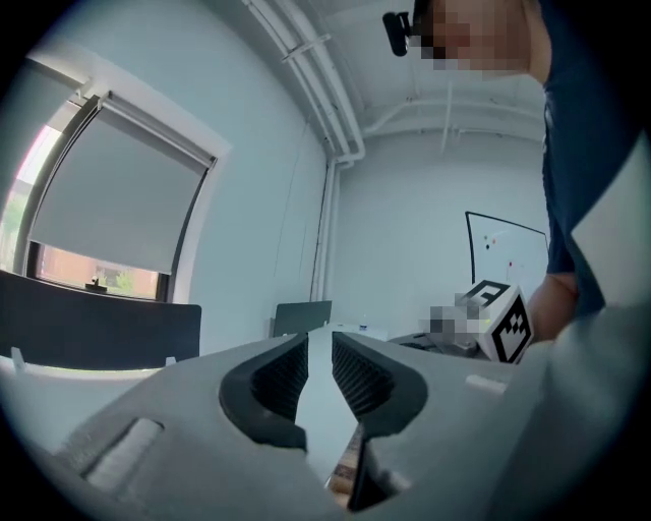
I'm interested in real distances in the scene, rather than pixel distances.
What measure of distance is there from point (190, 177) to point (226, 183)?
245mm

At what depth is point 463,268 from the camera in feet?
4.05

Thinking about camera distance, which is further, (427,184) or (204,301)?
(427,184)

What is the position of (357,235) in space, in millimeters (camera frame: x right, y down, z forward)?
(369, -268, 1707)

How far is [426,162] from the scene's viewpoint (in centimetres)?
157.2

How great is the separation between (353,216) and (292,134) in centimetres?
107.6

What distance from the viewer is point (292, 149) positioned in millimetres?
1101

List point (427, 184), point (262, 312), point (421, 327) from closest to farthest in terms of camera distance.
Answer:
point (262, 312) < point (421, 327) < point (427, 184)

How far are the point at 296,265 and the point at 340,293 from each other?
66.6cm

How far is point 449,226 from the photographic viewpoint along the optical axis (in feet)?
4.46

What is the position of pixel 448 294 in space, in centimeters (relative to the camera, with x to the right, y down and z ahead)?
(120.2, 34.7, 124.6)

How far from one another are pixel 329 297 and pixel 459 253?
1.44 meters

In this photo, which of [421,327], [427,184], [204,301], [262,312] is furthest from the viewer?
[427,184]

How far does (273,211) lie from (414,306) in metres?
1.50

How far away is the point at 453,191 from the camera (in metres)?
1.39

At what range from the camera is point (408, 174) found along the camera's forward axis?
1630 mm

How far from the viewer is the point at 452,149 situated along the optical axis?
145.9 cm

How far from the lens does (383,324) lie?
1406mm

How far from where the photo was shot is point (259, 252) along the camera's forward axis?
861mm

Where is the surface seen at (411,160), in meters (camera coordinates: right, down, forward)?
(1.133, -1.298, 1.652)

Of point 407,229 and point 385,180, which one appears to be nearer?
point 407,229

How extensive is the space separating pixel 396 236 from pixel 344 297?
33.91 inches

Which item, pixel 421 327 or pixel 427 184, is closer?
pixel 421 327
